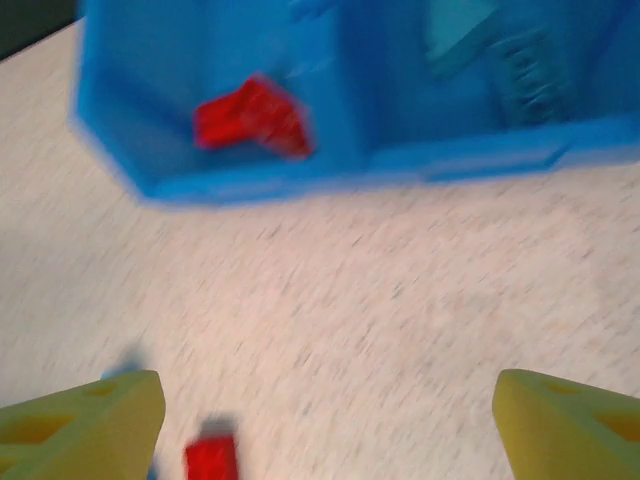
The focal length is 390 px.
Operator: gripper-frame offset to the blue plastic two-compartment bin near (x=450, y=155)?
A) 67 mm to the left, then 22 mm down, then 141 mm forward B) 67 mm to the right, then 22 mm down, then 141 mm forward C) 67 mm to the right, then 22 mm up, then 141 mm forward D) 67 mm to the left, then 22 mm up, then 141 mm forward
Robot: C
